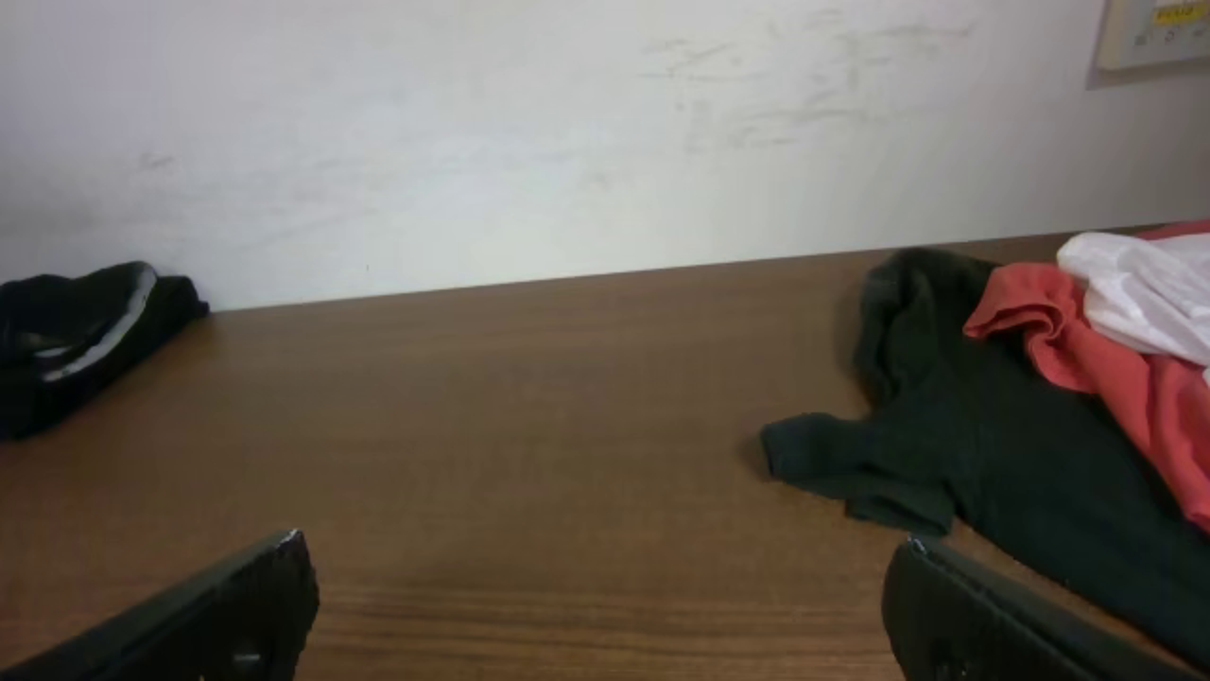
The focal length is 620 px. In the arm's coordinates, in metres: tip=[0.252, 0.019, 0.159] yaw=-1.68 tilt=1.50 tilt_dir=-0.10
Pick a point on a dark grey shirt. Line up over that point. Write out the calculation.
Dark grey shirt: at (965, 445)
Where the gripper would land: below the image
Gap right in the image: about 0.177 m
Gap up in the image: about 0.201 m
Image right, in the arm's axes = (cos(yaw), sin(yaw)) = (cos(-1.68), sin(-1.68)) = (-0.109, -0.994)
Image up, in the arm's axes = (-sin(yaw), cos(yaw)) = (0.994, -0.109)
Move = gap right * image right + gap up * image up = 0.177 * (-0.109, -0.994) + 0.201 * (0.994, -0.109) = (0.181, -0.198) m
Target = tip + move = (0.252, 0.019) + (0.181, -0.198) = (0.433, -0.179) m
Distance to move = sqrt(0.181^2 + (-0.198)^2) = 0.268 m
Lined up before the move (within 0.02 m)? 0.268 >= 0.02, so no
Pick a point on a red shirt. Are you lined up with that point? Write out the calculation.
Red shirt: at (1069, 331)
Where the gripper would land: below the image
Gap right in the image: about 0.271 m
Gap up in the image: about 0.269 m
Image right, in the arm's axes = (cos(yaw), sin(yaw)) = (cos(-1.68), sin(-1.68)) = (-0.109, -0.994)
Image up, in the arm's axes = (-sin(yaw), cos(yaw)) = (0.994, -0.109)
Move = gap right * image right + gap up * image up = 0.271 * (-0.109, -0.994) + 0.269 * (0.994, -0.109) = (0.238, -0.299) m
Target = tip + move = (0.252, 0.019) + (0.238, -0.299) = (0.490, -0.280) m
Distance to move = sqrt(0.238^2 + (-0.299)^2) = 0.382 m
Lined up (within 0.02 m)? 0.382 >= 0.02, so no
